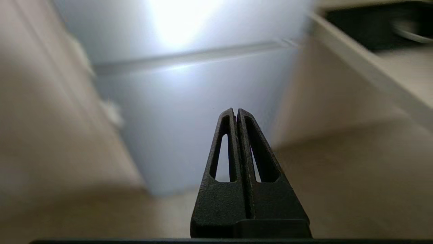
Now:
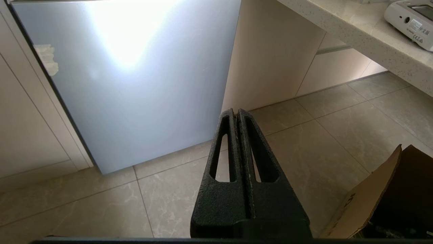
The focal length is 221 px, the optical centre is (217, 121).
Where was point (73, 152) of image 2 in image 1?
[129, 175]
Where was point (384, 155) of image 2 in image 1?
out of view
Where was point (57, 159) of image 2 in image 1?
[116, 179]
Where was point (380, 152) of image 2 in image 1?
out of view
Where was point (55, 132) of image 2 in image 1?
[116, 160]
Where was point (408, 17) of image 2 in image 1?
out of view
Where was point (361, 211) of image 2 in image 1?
out of view
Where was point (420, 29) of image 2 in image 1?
out of view
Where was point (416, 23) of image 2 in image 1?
out of view
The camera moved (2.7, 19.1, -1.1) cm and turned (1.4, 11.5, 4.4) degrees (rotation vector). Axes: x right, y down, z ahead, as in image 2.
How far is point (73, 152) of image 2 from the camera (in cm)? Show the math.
In image 1: (129, 175)
Lens distortion: small
Corrected for the turn = (129, 175) rotated by (-1.4, -11.5, -4.4) degrees = (77, 196)
Shift in y = 196 − 152 = 44 px
Pixels from centre = 196 − 121 = 75 px
Depth = (focal length × move down − pixels from centre × move ahead) ÷ shift = (221 × 19.1 − 75 × (-1.1)) ÷ 44 = (4221.1 − (-82.5)) ÷ 44 = 4303.6 ÷ 44 = 97.8 cm
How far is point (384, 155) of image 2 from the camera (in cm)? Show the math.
In image 1: out of view, so can't triangulate
Depth ≈ 137.3 cm
